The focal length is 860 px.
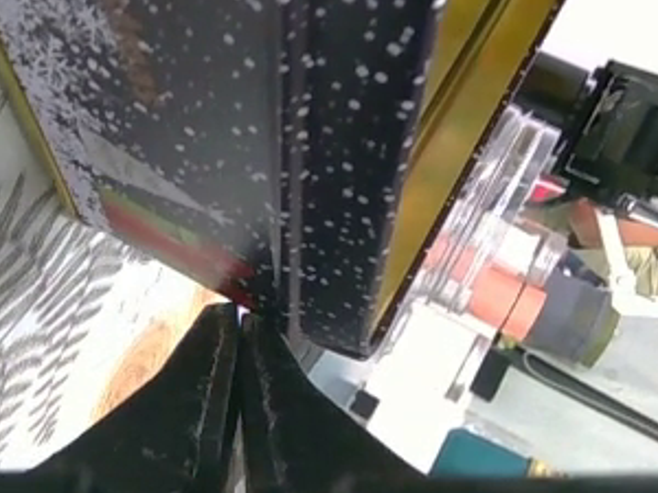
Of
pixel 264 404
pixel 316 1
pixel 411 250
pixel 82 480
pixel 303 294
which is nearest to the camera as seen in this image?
pixel 82 480

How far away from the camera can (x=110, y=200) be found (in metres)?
0.13

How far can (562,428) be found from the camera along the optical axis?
306.5 cm

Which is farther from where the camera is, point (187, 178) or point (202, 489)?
point (187, 178)

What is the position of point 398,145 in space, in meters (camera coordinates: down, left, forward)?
(-0.010, -0.007, 0.085)

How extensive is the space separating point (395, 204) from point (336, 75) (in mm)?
23

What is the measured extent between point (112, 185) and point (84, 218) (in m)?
0.03

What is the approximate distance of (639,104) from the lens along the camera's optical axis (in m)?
0.54

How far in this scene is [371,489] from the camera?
1.35 inches

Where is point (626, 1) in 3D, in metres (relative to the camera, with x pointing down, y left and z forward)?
(-0.231, -0.277, 0.827)

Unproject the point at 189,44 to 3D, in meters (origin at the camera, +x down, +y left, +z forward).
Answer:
(-0.019, 0.013, 0.081)

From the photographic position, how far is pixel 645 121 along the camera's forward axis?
53.6cm

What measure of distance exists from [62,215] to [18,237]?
1.2cm

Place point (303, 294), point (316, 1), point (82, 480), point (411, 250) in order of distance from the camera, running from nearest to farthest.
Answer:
point (82, 480) < point (316, 1) < point (303, 294) < point (411, 250)

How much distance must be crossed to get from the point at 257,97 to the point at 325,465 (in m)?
0.04

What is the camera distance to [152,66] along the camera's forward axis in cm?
8.8

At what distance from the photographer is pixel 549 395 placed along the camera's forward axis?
3154 mm

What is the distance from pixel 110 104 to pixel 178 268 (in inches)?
1.80

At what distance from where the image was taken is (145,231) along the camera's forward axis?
0.13m

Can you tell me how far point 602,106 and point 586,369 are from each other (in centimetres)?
277.4

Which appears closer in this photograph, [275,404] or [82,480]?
[82,480]

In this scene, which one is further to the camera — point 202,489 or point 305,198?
point 305,198

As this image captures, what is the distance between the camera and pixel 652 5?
0.82 m
